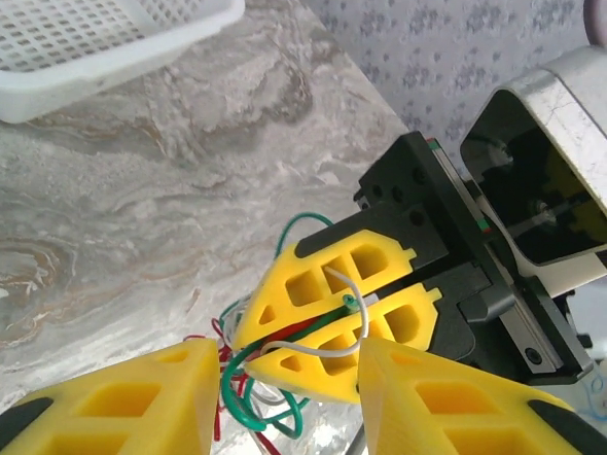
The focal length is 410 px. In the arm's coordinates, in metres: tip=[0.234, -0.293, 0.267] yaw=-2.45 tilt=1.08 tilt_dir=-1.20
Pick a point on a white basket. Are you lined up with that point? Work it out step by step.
White basket: pixel (47, 34)
Spot straight below the gripper: (107, 421)
Error right in the image: about -0.128 m
Error up in the image: about 0.315 m
Image right, in the arm's axes = (cos(yaw), sin(yaw)) = (cos(-2.45), sin(-2.45)) = (-0.770, -0.638)
Image up, in the arm's axes = (-sin(yaw), cos(yaw)) = (0.638, -0.770)
Move = error right * image right + error up * image up = -0.128 * (-0.770, -0.638) + 0.315 * (0.638, -0.770) = (0.300, -0.161) m
Goal = tip + move = (0.234, -0.293) + (0.300, -0.161) = (0.534, -0.454) m
Length of the move = sqrt(0.300^2 + (-0.161)^2) = 0.340 m
Lined up (within 0.02 m)? 0.340 >= 0.02, so no
